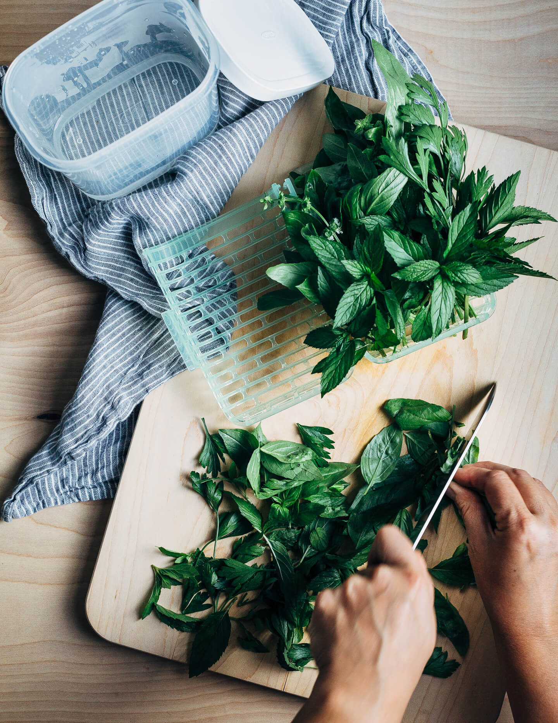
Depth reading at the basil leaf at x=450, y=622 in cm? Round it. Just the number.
58

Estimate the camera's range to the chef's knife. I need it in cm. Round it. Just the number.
57

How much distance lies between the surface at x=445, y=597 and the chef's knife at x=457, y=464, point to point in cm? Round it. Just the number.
12

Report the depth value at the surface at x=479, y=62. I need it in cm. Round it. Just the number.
72

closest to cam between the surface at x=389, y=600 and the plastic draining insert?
surface at x=389, y=600

